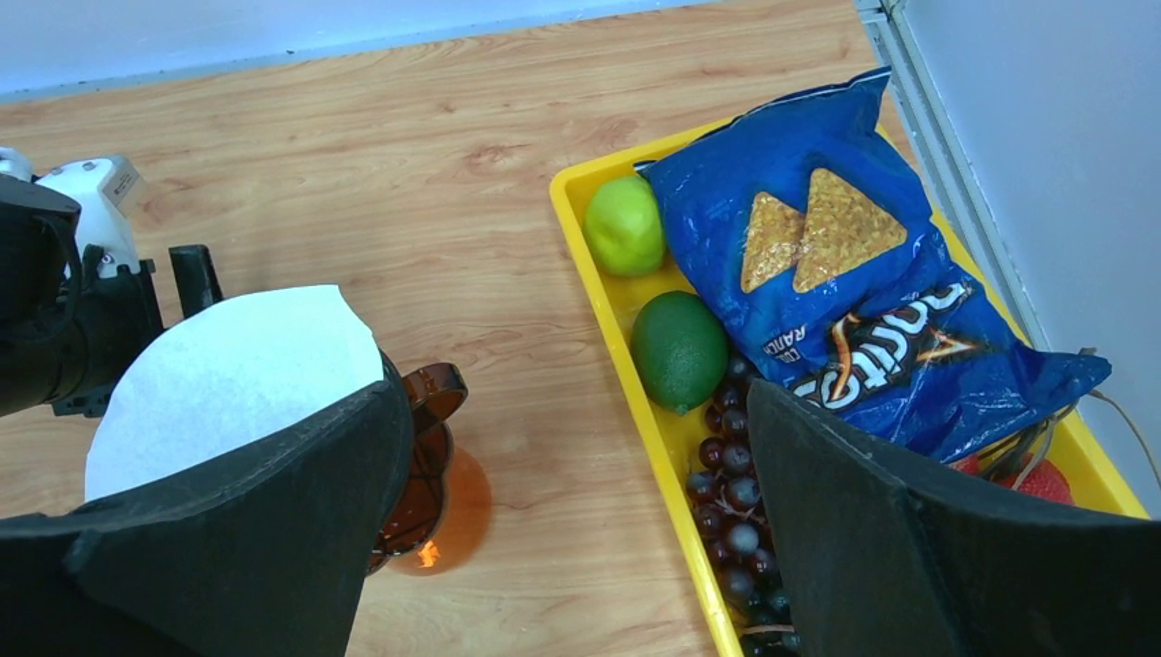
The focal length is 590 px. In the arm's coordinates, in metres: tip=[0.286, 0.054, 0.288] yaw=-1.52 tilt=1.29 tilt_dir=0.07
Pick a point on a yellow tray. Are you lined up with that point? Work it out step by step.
Yellow tray: pixel (568, 205)
Spot straight below the gripper: (600, 514)
Gap right in the picture ≈ -0.016 m
Gap up in the picture ≈ 0.207 m
Picture right, in the arm's axes = (cos(yaw), sin(yaw)) = (cos(-1.52), sin(-1.52)) = (0.051, -0.999)
Picture up, in the arm's axes = (-sin(yaw), cos(yaw)) = (0.999, 0.051)
Move = gap right × picture right + gap up × picture up = -0.016 × (0.051, -0.999) + 0.207 × (0.999, 0.051) = (0.206, 0.027) m
Goal = tip + move = (0.286, 0.054) + (0.206, 0.027) = (0.492, 0.081) m
Distance to move = √(0.206² + 0.027²) = 0.208 m
Lined up (within 0.02 m)? 0.208 ≥ 0.02, so no
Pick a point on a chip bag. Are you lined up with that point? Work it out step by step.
Chip bag: pixel (849, 260)
Spot straight below the gripper: (600, 514)
Gap right in the picture ≈ 0.149 m
Gap up in the picture ≈ 0.124 m
Picture right, in the arm's axes = (cos(yaw), sin(yaw)) = (cos(-1.52), sin(-1.52)) = (0.051, -0.999)
Picture up, in the arm's axes = (-sin(yaw), cos(yaw)) = (0.999, 0.051)
Move = gap right × picture right + gap up × picture up = 0.149 × (0.051, -0.999) + 0.124 × (0.999, 0.051) = (0.131, -0.143) m
Goal = tip + move = (0.286, 0.054) + (0.131, -0.143) = (0.417, -0.089) m
Distance to move = √(0.131² + (-0.143)²) = 0.194 m
Lined up (within 0.02 m)? 0.194 ≥ 0.02, so no
